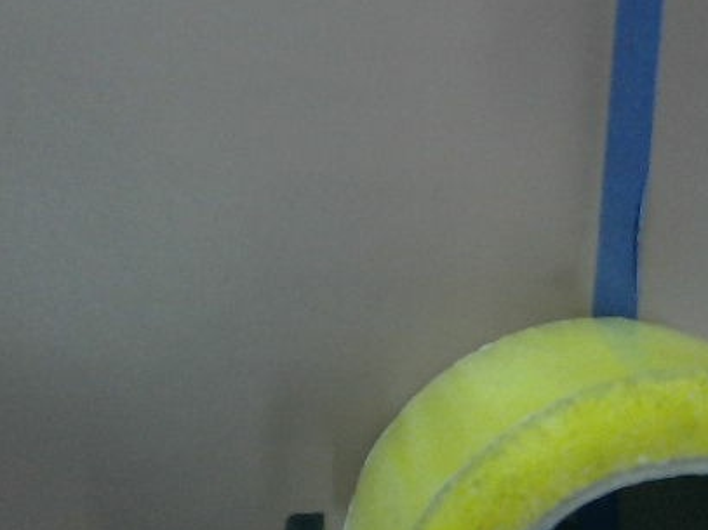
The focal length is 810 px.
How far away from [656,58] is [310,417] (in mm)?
107

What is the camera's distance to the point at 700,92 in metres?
0.173

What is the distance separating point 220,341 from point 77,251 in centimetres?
3.5

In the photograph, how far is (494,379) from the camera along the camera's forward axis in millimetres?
152

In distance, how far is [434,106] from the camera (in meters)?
0.170

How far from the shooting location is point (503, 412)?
13.6cm

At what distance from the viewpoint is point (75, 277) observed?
0.556ft

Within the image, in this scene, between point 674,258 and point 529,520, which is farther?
point 674,258

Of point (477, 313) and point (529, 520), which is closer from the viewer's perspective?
point (529, 520)

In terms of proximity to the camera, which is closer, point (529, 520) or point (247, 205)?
point (529, 520)

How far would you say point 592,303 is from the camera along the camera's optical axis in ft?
0.576

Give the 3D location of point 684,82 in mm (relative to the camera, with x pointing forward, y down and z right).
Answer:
(173, -39, 71)

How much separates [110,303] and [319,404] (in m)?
0.049

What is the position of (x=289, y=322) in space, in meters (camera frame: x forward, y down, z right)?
(0.173, 0.012, -0.014)

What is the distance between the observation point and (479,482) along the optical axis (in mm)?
125

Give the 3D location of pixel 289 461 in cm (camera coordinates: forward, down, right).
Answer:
(17.5, 4.3, -1.4)

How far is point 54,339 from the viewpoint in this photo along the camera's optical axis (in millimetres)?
170

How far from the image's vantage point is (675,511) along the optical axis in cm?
18.0

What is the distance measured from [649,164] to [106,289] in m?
0.119

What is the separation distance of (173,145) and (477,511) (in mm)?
96
